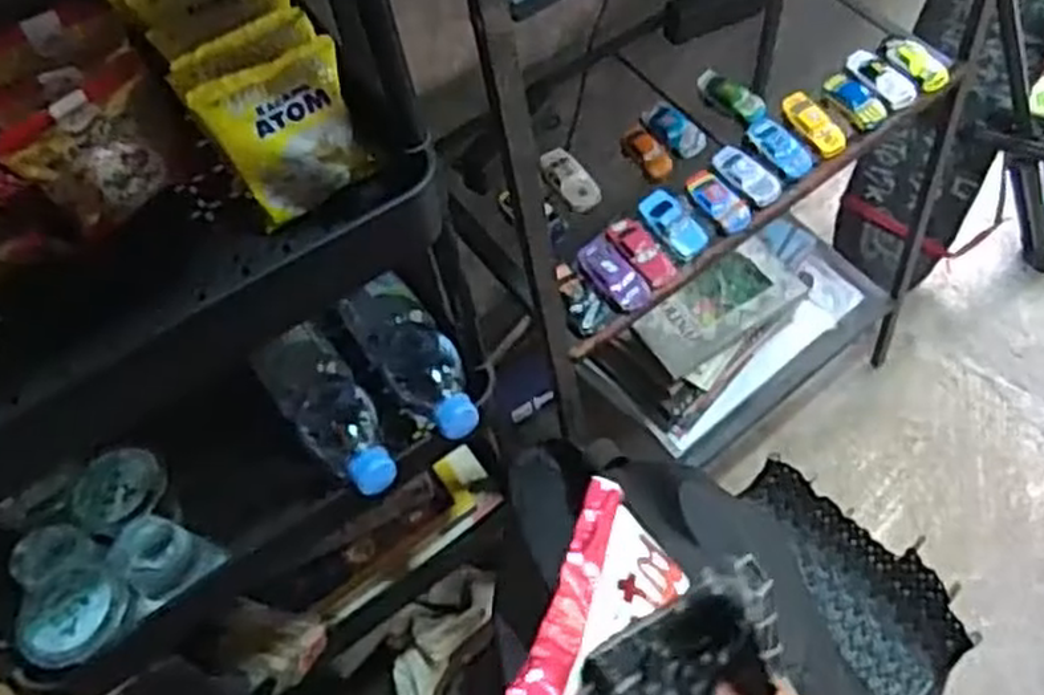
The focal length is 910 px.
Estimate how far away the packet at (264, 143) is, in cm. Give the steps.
Edges: (252, 66), (312, 210)
Physical size ≈ 10.0 cm
Size in pixels = √((312 - 252)² + (210 - 66)²) = 156 px
Depth = focal length × physical size / size in pixels = 910 × 10.0 / 156 = 58.3 cm
